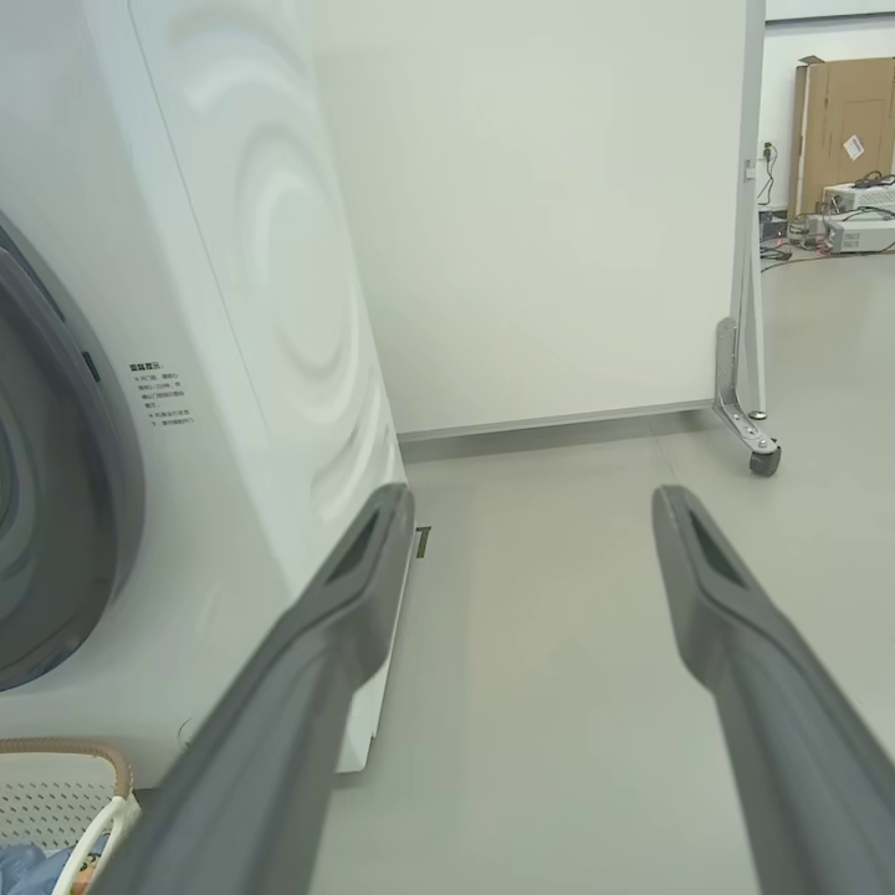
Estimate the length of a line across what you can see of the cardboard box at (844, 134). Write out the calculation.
True span ≈ 43.1 cm
Edge pixels: (794, 132), (894, 137)
Span in the image = √((894 - 794)² + (137 - 132)²) = 100 px
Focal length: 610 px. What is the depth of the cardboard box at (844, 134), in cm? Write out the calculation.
Distance from the camera = focal length × true span / span in the image = 610 × 43.1 / 100 = 262.9 cm
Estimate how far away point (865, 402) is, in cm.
119.3
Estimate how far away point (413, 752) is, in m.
0.64
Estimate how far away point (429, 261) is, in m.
0.97
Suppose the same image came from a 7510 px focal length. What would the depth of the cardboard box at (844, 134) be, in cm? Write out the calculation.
Distance from the camera = focal length × true span / span in the image = 7510 × 43.1 / 100 = 3236.8 cm
